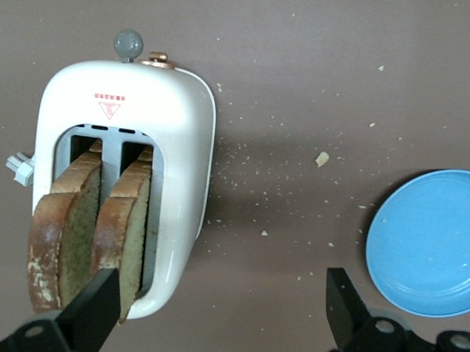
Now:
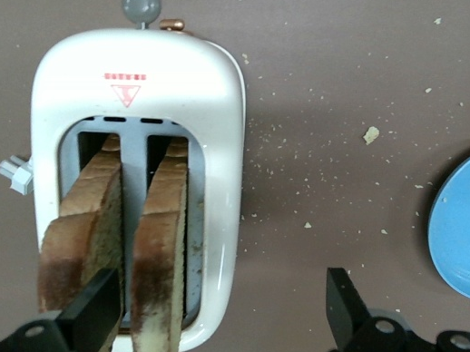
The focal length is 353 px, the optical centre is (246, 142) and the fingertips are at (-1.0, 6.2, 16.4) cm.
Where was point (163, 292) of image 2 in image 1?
[115, 250]
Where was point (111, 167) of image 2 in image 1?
[93, 163]
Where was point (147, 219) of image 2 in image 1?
[111, 199]
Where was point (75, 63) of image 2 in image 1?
[74, 85]
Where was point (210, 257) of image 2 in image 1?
[163, 240]
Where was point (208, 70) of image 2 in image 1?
[172, 98]
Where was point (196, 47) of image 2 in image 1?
[165, 79]
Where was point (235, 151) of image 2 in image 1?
[190, 160]
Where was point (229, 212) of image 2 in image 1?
[180, 206]
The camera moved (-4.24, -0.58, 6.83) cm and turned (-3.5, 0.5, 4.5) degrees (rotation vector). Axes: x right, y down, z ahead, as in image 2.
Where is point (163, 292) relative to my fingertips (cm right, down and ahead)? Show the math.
In image 1: (115, 250)
Lens distortion: small
Corrected for the turn = (115, 250) rotated by (3.5, -0.5, -4.5) degrees = (122, 237)
Parallax in y = 237 - 292 = -55 px
Pixels from centre = 237 - 142 = 95 px
Depth = (focal length * move down - pixels from centre * move ahead) / parallax = (353 * (-0.58) - 95 * 6.83) / (-55) = (-204.74 - 648.85) / (-55) = -853.59 / (-55) = 15.5 cm
Right of the camera = (x - centre x) * depth / focal length = (163 - 246) * 15.5 / 353 = -3.6 cm
Down from the camera = (y - centre y) * depth / focal length = (292 - 142) * 15.5 / 353 = 6.6 cm
From the fingertips = (right, down, depth) - fingertips = (-3.6, 6.6, 15.5) - (-1.0, 6.2, 16.4) = (-2.6, 0.4, -0.9) cm
Between the fingers? maybe
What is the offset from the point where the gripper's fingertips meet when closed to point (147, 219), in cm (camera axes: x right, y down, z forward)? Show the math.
In image 1: (111, 199)
Lens distortion: small
Corrected for the turn = (111, 199) rotated by (3.5, -0.5, -4.5) degrees = (113, 188)
Parallax in x = 113 - 147 = -34 px
Pixels from centre = 113 - 246 = -133 px
Depth = (focal length * move right - pixels from centre * move ahead) / parallax = (353 * (-4.24) - (-133) * 6.83) / (-34) = (-1496.72 - (-908.39)) / (-34) = -588.33 / (-34) = 17.3 cm
Right of the camera = (x - centre x) * depth / focal length = (147 - 246) * 17.3 / 353 = -4.9 cm
Down from the camera = (y - centre y) * depth / focal length = (219 - 142) * 17.3 / 353 = 3.8 cm
From the fingertips = (right, down, depth) - fingertips = (-4.9, 3.8, 17.3) - (-1.0, 6.2, 16.4) = (-3.9, -2.4, 0.9) cm
Between the fingers? no
